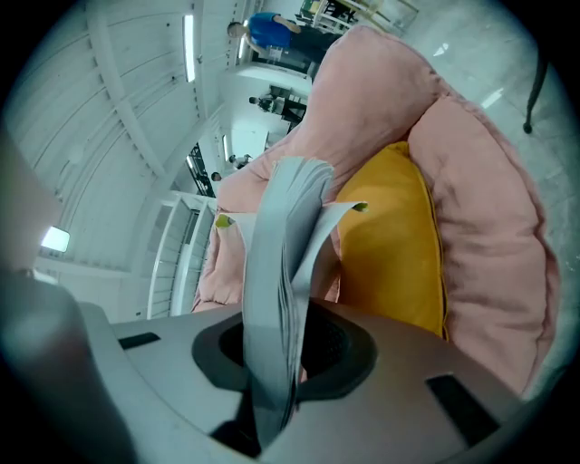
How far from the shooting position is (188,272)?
1.49 meters

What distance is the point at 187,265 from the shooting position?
56.79 inches

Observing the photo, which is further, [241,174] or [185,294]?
[185,294]

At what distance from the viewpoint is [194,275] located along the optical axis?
1.69m

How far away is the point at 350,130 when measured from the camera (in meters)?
0.17

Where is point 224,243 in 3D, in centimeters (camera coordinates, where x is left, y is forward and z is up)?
(23.6, 47.2, -4.4)

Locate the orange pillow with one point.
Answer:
(389,254)

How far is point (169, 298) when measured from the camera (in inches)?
65.54

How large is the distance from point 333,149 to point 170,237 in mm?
2247

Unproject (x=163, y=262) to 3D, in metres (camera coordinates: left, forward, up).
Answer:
(1.719, 1.466, -0.425)

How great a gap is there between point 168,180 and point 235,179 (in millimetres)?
2923

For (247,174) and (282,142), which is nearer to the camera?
(282,142)

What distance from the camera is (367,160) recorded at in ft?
0.69

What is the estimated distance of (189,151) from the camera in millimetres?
2567

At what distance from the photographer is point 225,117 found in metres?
3.60

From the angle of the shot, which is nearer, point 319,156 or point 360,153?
point 360,153

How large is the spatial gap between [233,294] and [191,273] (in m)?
1.65

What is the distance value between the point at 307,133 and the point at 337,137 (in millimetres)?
65
